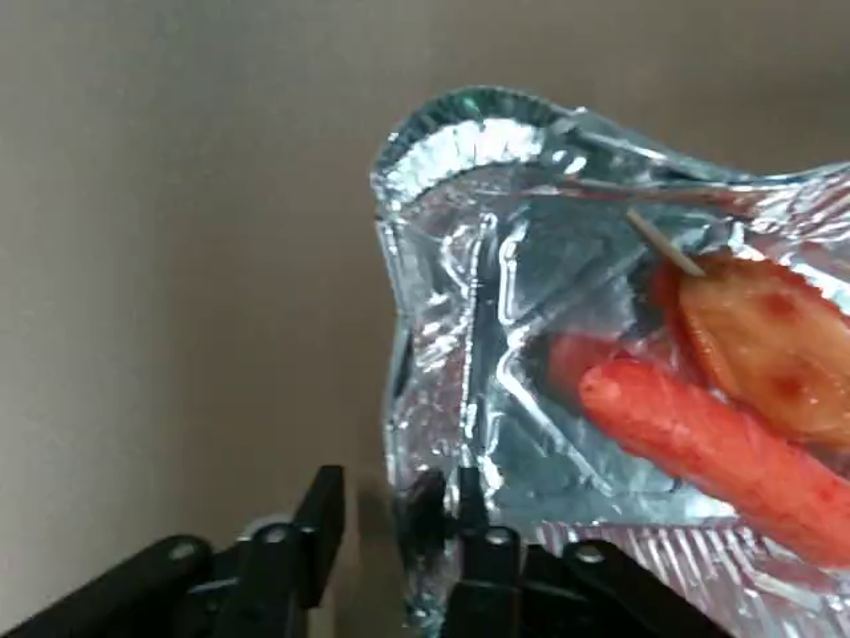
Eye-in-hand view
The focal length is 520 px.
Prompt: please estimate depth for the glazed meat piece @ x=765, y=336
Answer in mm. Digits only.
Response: 125

